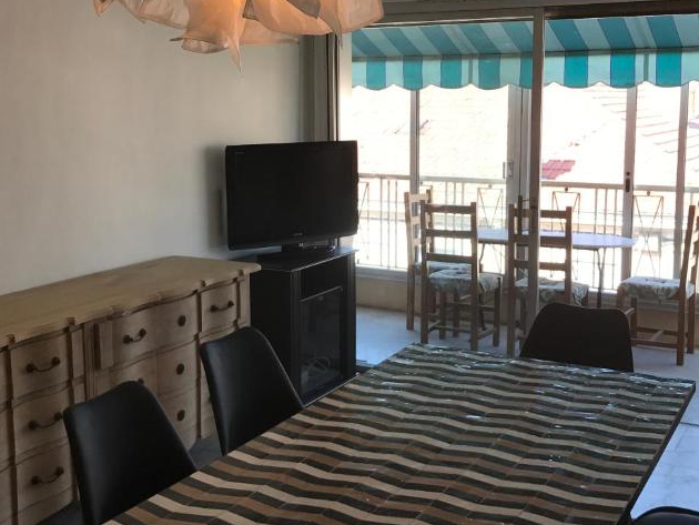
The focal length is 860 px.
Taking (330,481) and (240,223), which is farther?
(240,223)

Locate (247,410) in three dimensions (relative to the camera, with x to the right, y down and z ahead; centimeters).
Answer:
(-32, 46, 274)

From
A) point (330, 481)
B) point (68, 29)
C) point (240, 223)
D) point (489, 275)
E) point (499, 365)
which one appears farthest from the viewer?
point (489, 275)

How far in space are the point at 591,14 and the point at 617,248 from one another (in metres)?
1.90

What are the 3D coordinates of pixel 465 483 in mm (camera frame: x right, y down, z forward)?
(271, 514, 2022)

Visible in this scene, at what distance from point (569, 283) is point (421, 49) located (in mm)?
2279

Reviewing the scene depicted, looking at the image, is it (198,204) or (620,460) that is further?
(198,204)

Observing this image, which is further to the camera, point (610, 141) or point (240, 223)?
point (610, 141)

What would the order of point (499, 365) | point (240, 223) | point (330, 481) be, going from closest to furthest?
point (330, 481)
point (499, 365)
point (240, 223)

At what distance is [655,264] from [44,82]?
4739mm

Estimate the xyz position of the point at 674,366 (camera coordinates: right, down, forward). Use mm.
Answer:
(2097, 673, 5548)

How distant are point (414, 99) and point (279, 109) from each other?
227cm

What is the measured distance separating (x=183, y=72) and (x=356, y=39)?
9.03ft

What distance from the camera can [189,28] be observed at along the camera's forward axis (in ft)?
6.44

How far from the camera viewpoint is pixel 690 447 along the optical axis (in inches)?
164

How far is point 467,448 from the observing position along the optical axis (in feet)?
7.33

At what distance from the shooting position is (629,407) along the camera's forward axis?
256 centimetres

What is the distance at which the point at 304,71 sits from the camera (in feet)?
17.3

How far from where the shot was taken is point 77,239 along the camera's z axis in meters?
3.84

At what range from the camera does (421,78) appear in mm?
6877

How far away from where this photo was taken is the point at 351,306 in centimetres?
510

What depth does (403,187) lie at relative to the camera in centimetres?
728

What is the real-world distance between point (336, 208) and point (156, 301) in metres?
1.64
